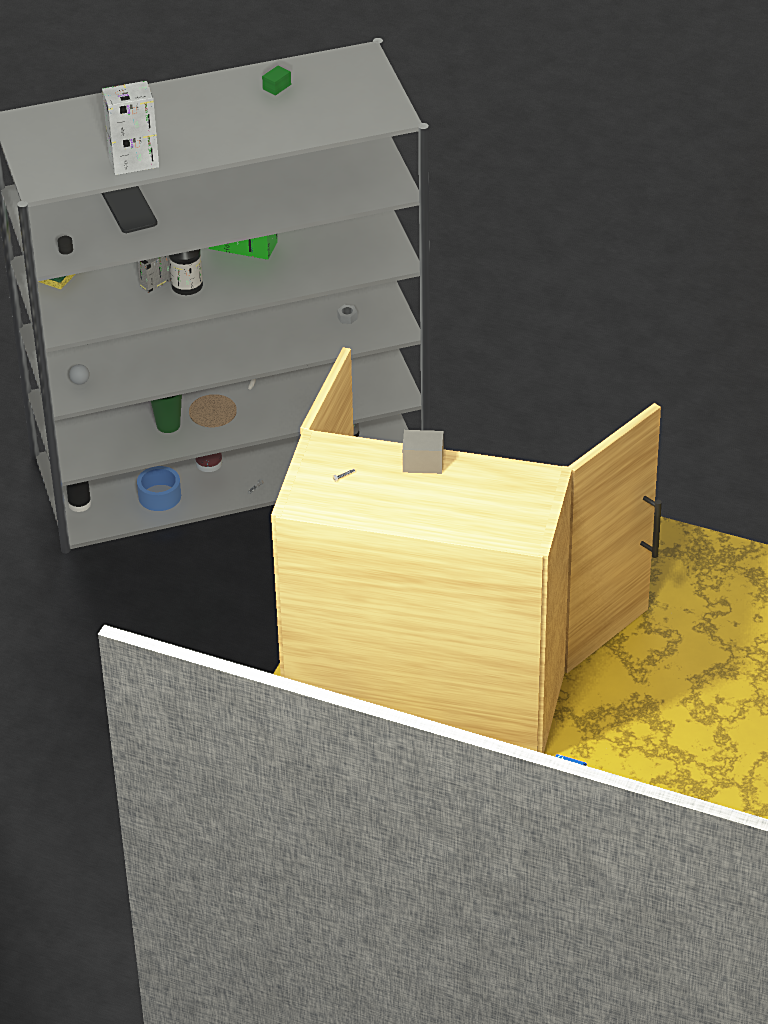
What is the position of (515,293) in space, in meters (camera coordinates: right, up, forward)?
(0.313, 0.520, 7.104)

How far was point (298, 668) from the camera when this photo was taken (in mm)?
4867

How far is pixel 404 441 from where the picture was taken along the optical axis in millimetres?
4692

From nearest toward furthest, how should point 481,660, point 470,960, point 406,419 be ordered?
point 470,960
point 481,660
point 406,419

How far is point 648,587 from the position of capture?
5096 millimetres

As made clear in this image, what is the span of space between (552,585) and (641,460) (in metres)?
0.31

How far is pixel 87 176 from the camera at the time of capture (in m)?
5.90

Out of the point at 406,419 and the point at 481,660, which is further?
the point at 406,419

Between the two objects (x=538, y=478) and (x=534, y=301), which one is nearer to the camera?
(x=538, y=478)

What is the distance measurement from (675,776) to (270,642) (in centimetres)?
159.5

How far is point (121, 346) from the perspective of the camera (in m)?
6.39

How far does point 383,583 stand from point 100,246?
5.276 feet

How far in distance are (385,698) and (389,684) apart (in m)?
0.04

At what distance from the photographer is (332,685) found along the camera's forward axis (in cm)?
487.6

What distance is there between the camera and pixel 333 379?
4877mm

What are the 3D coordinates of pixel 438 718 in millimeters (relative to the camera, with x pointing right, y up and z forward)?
(89, -337, 4872)

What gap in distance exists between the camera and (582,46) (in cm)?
784.1

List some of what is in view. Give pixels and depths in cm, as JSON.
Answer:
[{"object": "block", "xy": [422, 451], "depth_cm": 467.7}]
